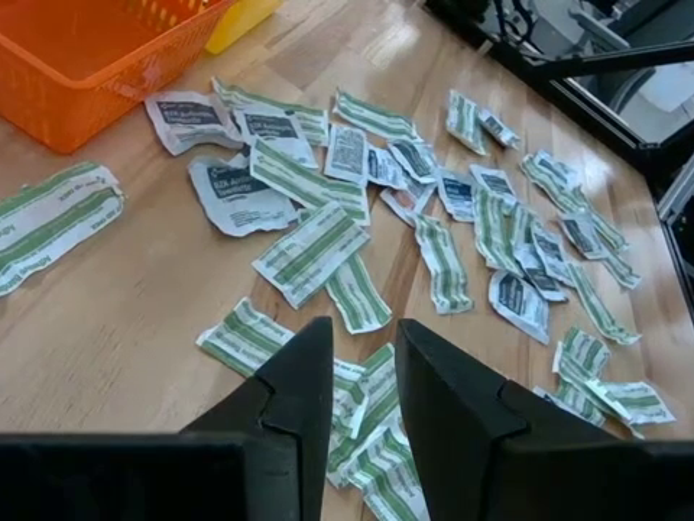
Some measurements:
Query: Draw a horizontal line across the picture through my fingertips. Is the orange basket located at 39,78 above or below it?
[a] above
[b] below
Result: [a]
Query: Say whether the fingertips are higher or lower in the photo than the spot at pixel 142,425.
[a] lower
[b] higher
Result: [b]
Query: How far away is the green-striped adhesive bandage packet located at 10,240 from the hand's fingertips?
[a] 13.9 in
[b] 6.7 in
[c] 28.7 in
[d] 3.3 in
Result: [b]
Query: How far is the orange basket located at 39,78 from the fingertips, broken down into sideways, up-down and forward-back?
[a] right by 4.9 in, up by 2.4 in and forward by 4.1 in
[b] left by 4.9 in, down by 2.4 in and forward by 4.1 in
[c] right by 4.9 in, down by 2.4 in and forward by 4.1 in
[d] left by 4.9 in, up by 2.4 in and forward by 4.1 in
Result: [d]
